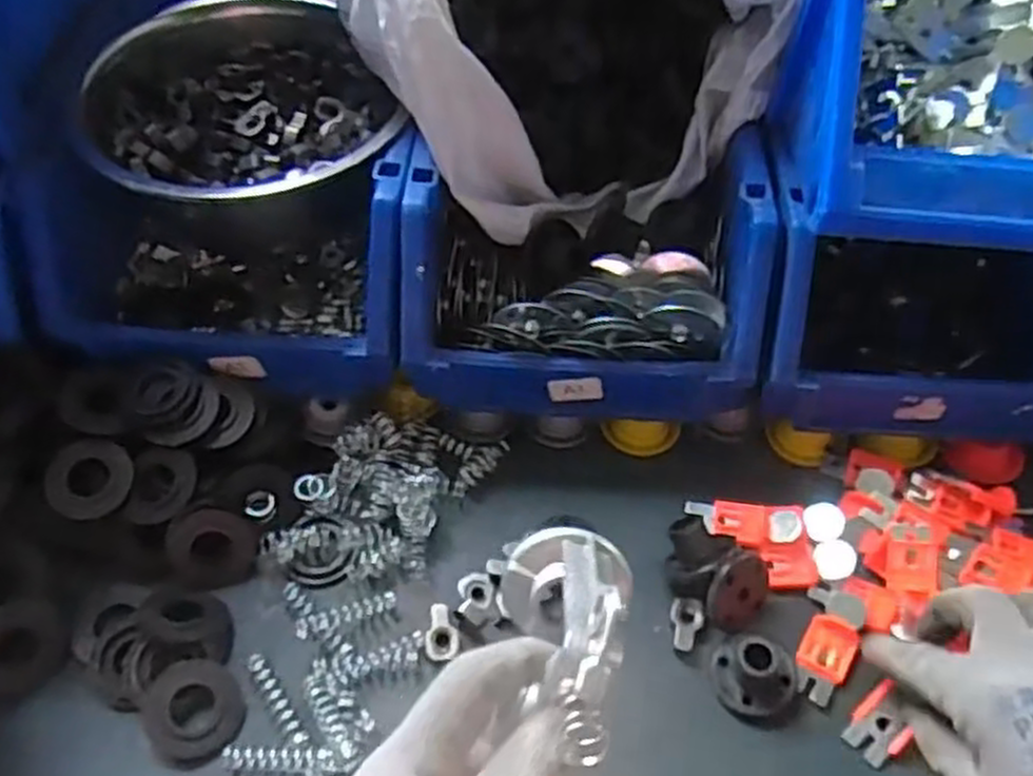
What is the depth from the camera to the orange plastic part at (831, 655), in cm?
44.0
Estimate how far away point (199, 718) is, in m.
0.407
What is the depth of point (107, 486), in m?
0.450
